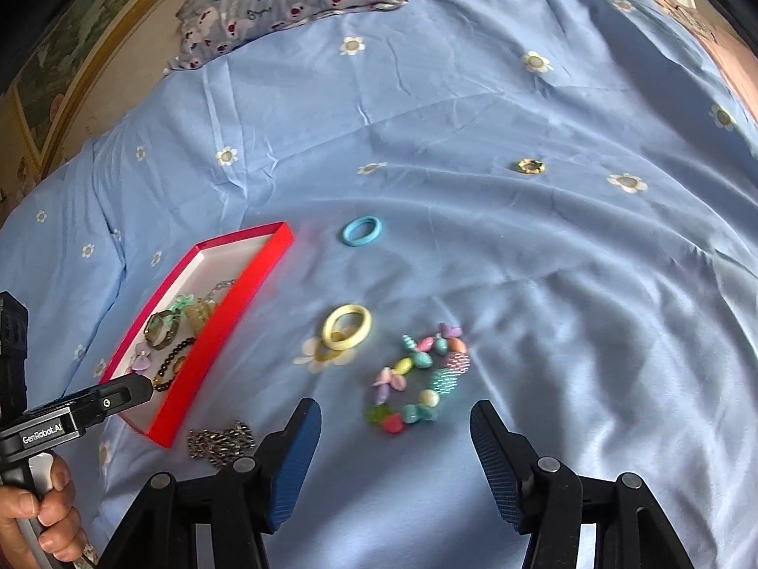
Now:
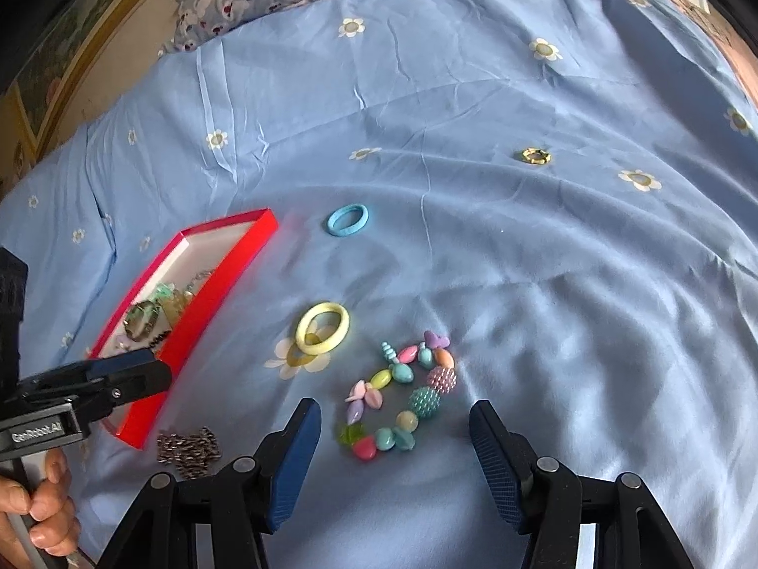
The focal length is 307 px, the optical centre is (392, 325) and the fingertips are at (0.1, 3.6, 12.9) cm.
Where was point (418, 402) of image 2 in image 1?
[437, 382]
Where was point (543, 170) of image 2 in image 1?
[538, 179]
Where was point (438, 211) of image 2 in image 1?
[445, 222]
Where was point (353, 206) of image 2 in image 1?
[366, 218]
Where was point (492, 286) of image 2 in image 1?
[495, 285]
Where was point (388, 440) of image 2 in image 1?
[414, 415]
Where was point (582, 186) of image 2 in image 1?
[573, 193]
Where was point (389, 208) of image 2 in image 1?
[399, 220]
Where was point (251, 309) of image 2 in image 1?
[276, 314]
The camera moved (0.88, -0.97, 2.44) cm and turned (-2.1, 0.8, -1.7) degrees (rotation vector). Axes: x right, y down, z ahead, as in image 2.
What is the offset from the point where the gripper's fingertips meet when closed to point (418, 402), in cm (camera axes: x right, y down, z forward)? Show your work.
Match in image 1: (437, 382)
Lens distortion: small
Corrected for the turn = (437, 382) rotated by (2.1, -0.8, 1.7) degrees = (431, 372)
Parallax in y = 372 - 402 = -30 px
Pixels from centre = 372 - 325 = 47 px
Depth = (focal length * move down - pixels from centre * move ahead) / parallax = (307 * (-0.97) - 47 * 2.44) / (-30) = (-297.79 - 114.68) / (-30) = -412.47 / (-30) = 13.7 cm
Right of the camera = (x - centre x) * depth / focal length = (418 - 392) * 13.7 / 307 = 1.2 cm
Down from the camera = (y - centre y) * depth / focal length = (402 - 325) * 13.7 / 307 = 3.4 cm
Offset = (right, down, depth) - fingertips = (1.2, 3.4, 13.7) - (0.1, 3.6, 12.9) = (1.1, -0.2, 0.8) cm
Between the fingers? maybe
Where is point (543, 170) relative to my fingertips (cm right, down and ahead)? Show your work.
Match in image 1: (538, 179)
Lens distortion: too large to triangulate
Estimated depth ~ 23.0 cm
Right of the camera ~ 13.9 cm
Down from the camera ~ -14.2 cm
Offset = (right, down, depth) - fingertips = (13.9, -14.2, 23.0) - (0.1, 3.6, 12.9) = (13.8, -17.8, 10.1) cm
Between the fingers? no
